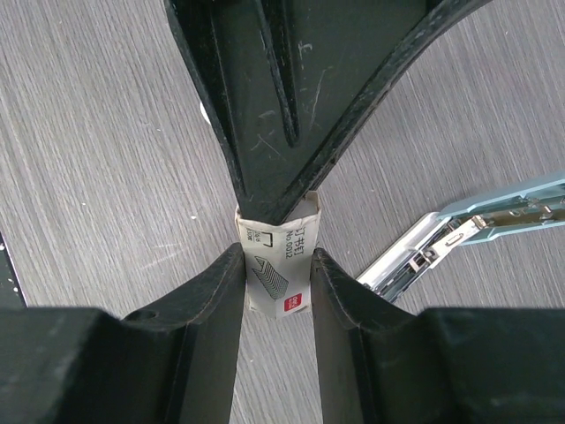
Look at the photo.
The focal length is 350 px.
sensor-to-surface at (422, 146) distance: 287mm
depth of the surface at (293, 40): 89mm
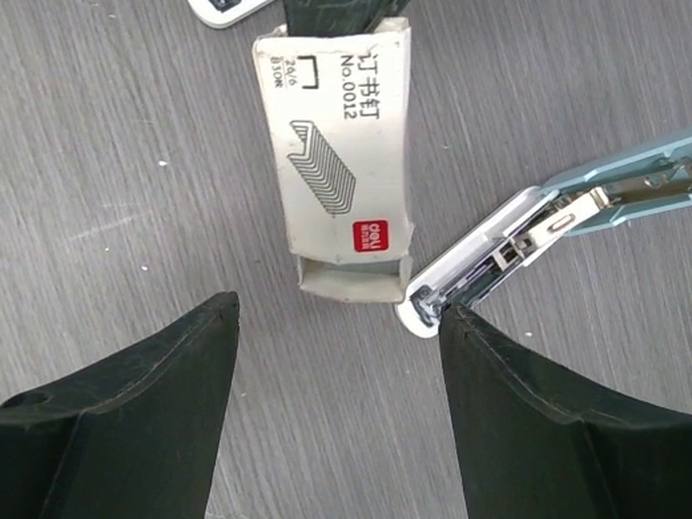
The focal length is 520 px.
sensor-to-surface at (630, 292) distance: 305mm
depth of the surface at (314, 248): 128mm
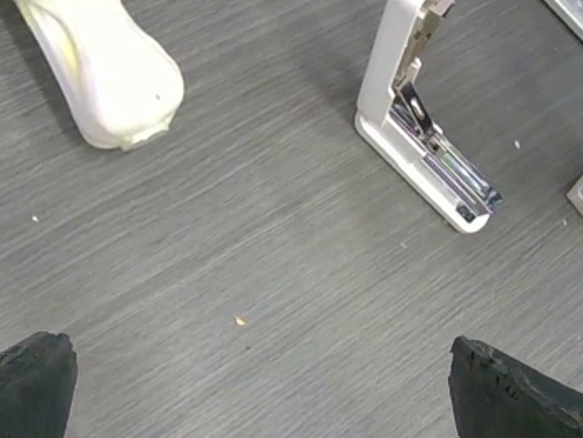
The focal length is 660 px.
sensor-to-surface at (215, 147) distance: 365mm
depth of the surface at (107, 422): 319mm
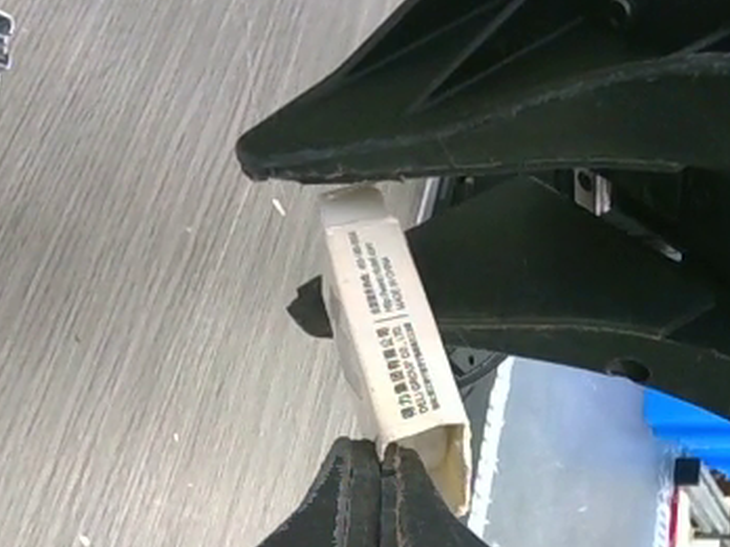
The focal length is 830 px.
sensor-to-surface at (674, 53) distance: 156mm
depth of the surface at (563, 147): 151mm
